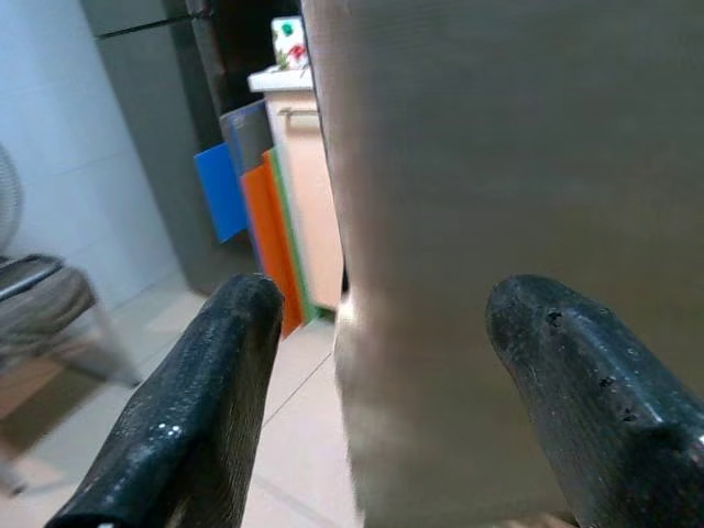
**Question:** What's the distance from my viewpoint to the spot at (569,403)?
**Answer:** 7.0 centimeters

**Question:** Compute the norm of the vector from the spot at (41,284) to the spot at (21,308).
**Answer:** 8.0 centimeters

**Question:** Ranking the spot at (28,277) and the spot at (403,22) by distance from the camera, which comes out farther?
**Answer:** the spot at (28,277)

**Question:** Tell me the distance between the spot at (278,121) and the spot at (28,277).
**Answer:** 74.0 centimeters

